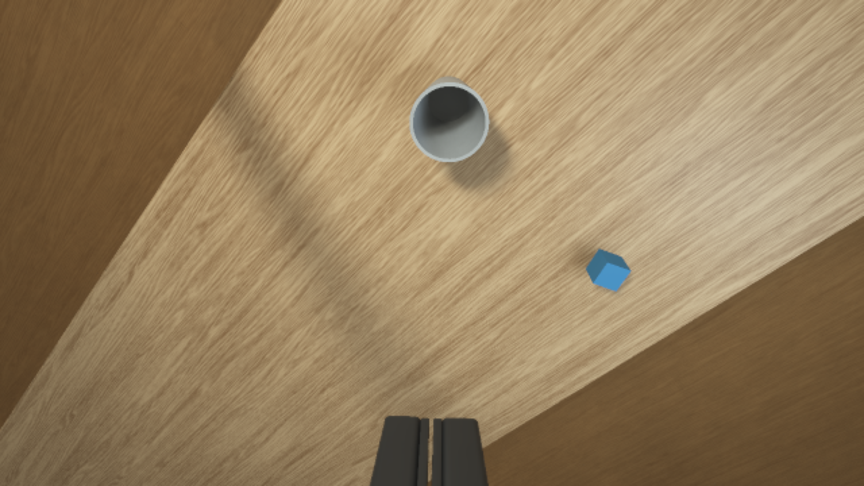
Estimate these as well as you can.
- wrist-cam gripper alignment to the spot at pixel x=552, y=43: 10.5 cm right / 5.8 cm up
- required lateral move for the cube: right
- L/R offset from the fingertips to the spot at pixel x=388, y=116: 5.5 cm left
